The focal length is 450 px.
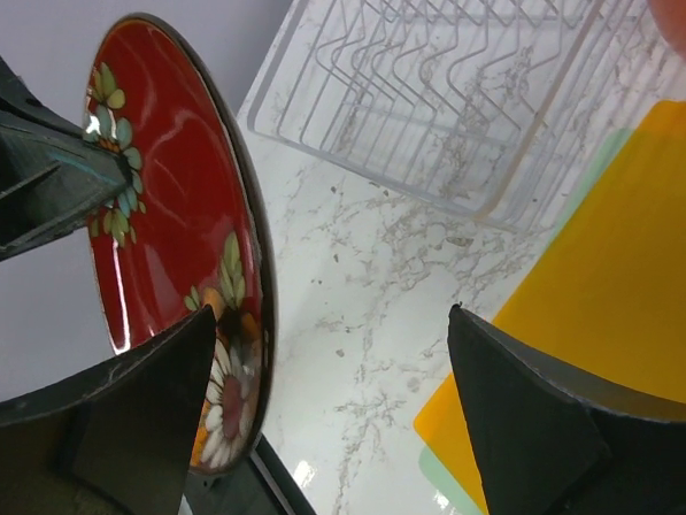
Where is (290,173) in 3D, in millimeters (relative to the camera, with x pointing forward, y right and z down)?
(591, -70, -111)

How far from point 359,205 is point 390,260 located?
8.1 centimetres

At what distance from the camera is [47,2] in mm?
562

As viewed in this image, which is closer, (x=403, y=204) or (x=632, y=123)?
(x=632, y=123)

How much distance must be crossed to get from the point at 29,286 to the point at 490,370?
0.80m

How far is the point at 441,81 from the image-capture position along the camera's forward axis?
0.46m

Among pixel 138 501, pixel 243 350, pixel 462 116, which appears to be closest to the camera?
pixel 138 501

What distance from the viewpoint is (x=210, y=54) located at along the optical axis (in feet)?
2.32

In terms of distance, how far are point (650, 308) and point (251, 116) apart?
22.91 inches

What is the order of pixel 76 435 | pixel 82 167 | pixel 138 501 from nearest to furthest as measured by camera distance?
pixel 76 435 → pixel 138 501 → pixel 82 167

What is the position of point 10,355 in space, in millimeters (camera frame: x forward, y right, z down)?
(735, -554, 164)

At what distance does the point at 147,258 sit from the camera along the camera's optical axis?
19.6 cm

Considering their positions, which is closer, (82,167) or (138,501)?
(138,501)

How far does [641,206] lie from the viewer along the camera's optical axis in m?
0.31

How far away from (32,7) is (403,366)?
627 millimetres

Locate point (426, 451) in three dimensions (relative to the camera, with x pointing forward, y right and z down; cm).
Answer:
(36.9, 6.9, 15.9)

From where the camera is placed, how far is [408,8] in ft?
1.70

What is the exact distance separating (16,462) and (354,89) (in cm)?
54.2

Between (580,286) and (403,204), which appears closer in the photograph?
(580,286)

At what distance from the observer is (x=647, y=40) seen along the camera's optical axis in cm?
33.9

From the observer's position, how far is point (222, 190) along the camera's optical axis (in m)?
0.12

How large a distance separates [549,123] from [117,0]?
585 mm

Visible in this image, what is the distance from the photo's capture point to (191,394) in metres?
0.12
